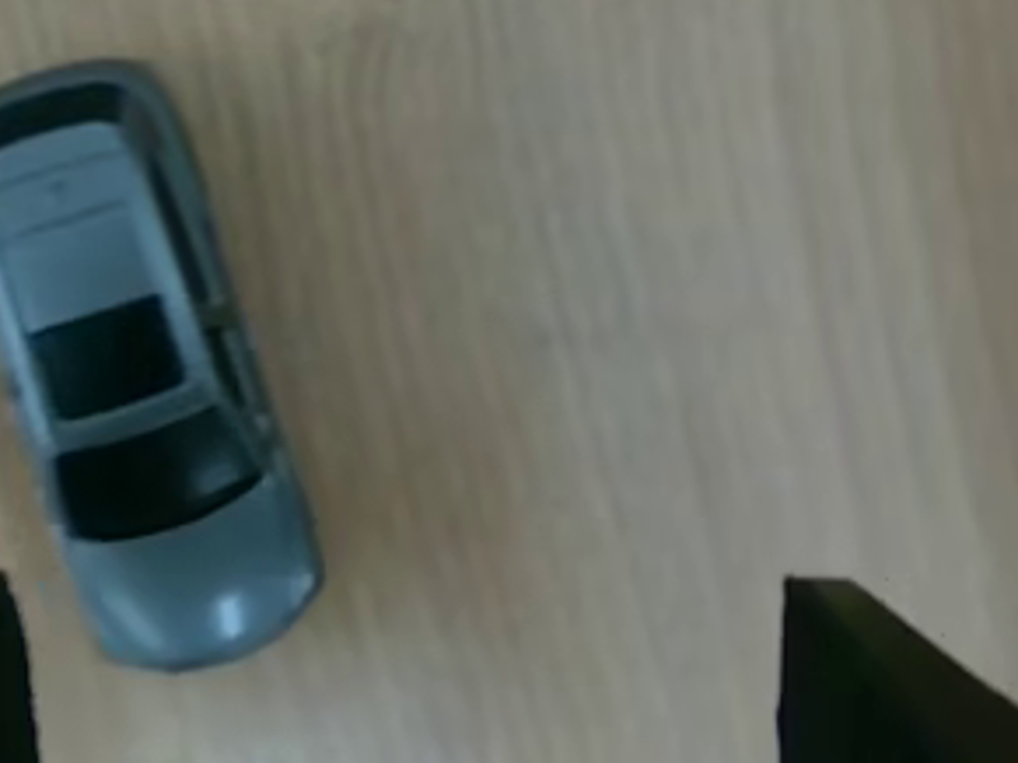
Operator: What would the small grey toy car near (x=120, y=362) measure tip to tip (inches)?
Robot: 2.6
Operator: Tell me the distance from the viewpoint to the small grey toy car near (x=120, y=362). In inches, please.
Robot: 5.5
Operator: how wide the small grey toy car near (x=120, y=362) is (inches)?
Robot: 1.0
